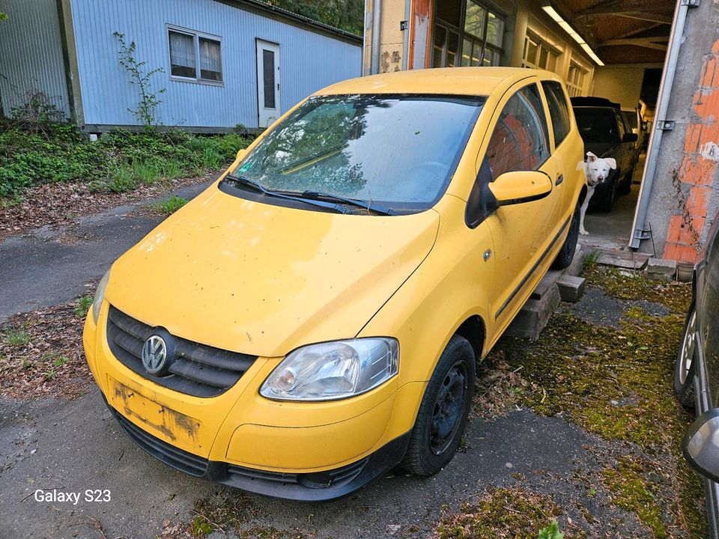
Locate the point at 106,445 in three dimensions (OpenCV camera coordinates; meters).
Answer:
(-1.37, 0.96, 2.67)

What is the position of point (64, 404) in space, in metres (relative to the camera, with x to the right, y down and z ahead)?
(-1.81, 0.83, 3.02)

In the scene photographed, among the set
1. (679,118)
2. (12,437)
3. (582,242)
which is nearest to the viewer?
(12,437)

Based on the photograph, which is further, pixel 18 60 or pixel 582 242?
pixel 18 60

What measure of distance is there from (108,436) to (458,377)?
1952 mm

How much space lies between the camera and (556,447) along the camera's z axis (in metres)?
2.67

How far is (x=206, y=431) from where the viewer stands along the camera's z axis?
1.87 m

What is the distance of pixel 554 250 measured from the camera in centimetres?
396

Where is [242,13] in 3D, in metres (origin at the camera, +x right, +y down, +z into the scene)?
(-3.06, -6.71, 12.84)

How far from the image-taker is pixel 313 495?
1.91 m

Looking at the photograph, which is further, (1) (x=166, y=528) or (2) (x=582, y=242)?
(2) (x=582, y=242)

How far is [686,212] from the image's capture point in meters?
5.09

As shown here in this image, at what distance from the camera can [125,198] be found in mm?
8219

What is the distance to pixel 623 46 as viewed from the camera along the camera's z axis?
682 inches

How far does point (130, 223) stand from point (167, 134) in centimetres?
516

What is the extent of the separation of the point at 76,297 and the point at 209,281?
10.0 feet

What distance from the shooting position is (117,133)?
10.5 m

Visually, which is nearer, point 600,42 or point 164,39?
point 164,39

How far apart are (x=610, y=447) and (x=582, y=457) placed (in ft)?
0.67

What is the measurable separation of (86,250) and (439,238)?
5.03 m

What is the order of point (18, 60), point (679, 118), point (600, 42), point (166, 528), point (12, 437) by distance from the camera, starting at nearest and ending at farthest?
point (166, 528)
point (12, 437)
point (679, 118)
point (18, 60)
point (600, 42)

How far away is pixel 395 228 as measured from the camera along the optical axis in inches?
90.1

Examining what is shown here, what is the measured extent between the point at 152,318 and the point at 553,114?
330cm
